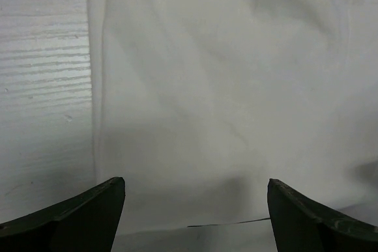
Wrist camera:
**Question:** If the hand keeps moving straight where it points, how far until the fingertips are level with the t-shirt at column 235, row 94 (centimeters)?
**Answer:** 7.4 centimeters

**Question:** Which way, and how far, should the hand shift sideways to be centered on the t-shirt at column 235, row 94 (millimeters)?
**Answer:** 28 millimeters right

